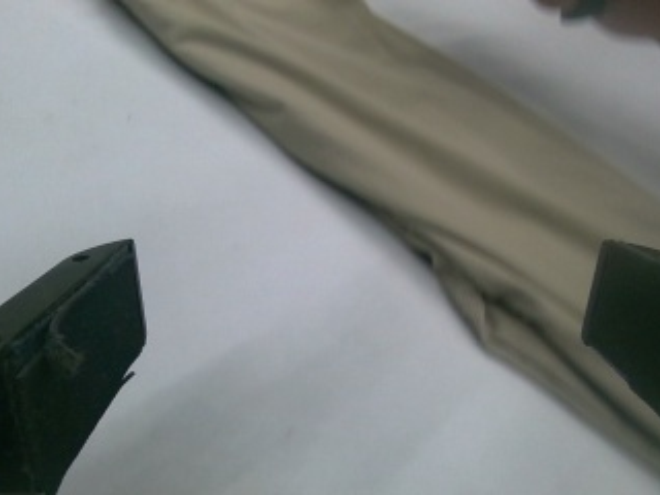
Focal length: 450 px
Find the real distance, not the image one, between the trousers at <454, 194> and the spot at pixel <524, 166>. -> 5.8 centimeters
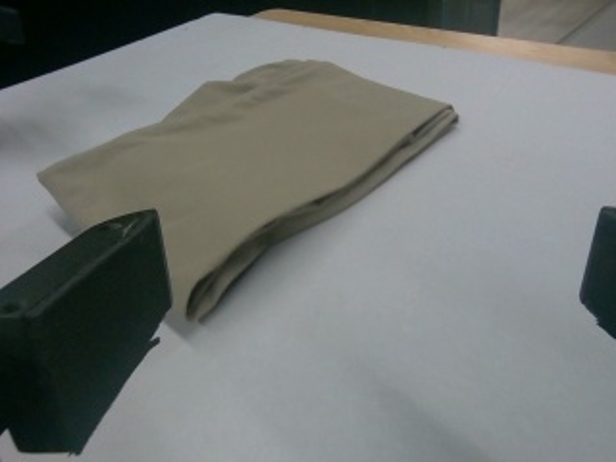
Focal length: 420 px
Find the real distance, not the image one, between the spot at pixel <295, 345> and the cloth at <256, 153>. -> 16.5 centimeters
